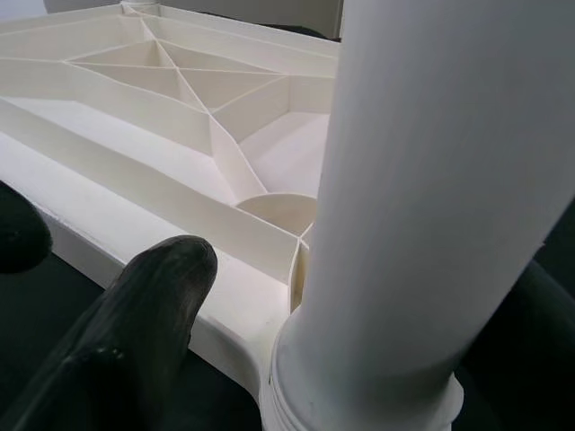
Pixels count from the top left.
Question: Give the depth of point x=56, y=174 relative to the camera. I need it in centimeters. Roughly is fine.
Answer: 17

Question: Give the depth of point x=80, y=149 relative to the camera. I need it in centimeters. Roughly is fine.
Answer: 17

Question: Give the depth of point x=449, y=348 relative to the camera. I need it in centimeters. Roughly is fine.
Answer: 6

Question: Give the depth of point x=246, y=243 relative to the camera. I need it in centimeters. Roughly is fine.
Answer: 13

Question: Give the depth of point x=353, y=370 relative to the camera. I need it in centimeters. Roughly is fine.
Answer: 6

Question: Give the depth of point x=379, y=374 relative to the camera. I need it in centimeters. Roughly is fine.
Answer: 6

